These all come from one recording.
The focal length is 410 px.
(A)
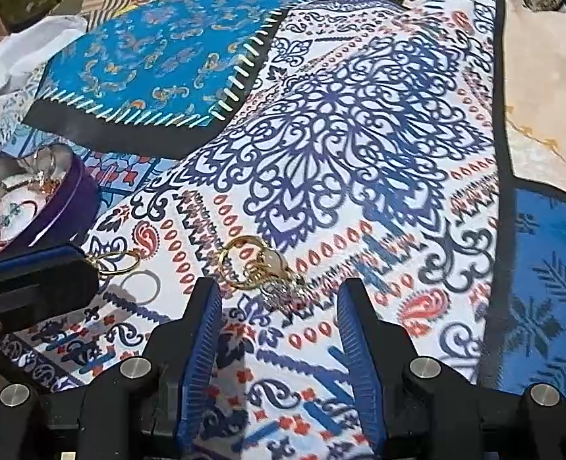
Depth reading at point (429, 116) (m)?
approximately 0.167 m
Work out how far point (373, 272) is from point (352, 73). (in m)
approximately 0.097 m
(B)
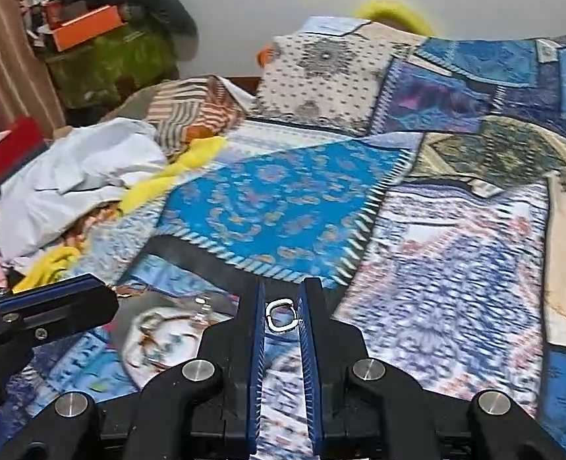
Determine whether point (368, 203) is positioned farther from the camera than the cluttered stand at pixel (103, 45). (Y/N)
N
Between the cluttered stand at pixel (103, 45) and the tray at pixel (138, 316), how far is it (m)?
approximately 1.469 m
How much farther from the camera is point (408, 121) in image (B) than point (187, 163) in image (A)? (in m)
0.466 m
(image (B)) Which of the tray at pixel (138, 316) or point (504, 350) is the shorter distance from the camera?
point (504, 350)
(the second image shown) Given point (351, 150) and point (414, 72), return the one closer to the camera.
point (351, 150)
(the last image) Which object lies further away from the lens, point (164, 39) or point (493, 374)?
point (164, 39)
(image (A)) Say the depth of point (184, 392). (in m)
approximately 0.075 m
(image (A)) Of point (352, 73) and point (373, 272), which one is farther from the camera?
point (352, 73)
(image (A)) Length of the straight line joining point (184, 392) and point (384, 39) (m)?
approximately 0.186 m
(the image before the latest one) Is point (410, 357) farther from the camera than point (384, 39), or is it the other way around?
point (384, 39)
